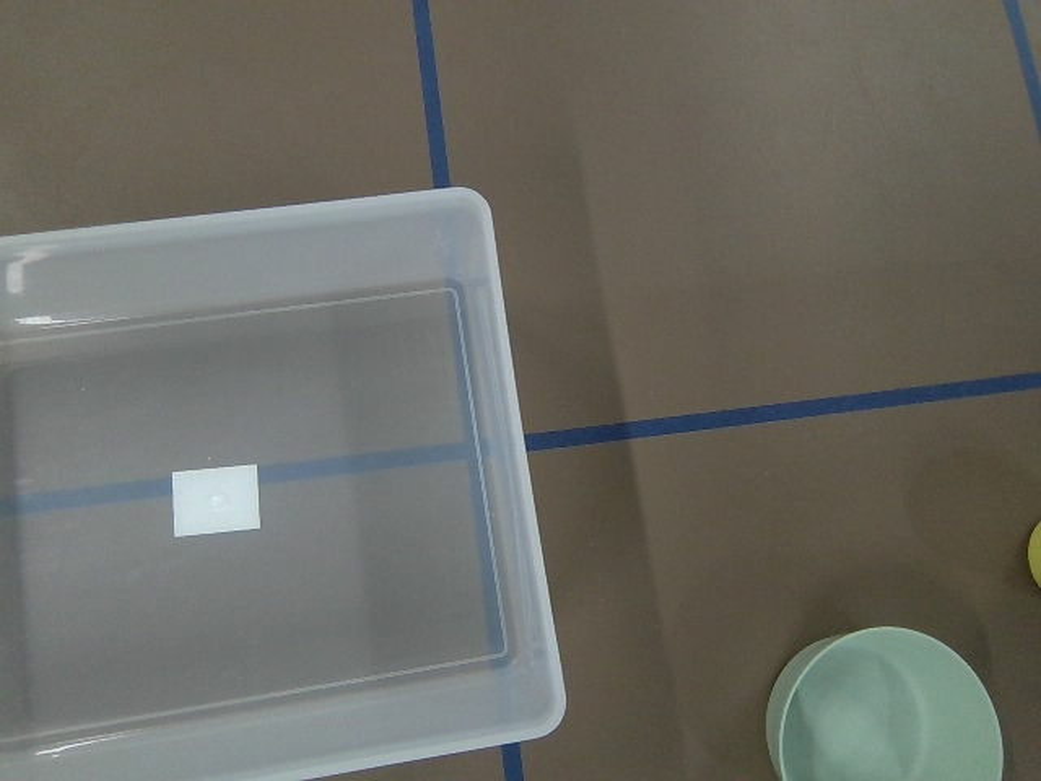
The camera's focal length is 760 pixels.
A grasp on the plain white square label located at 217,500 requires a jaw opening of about 2 inches.
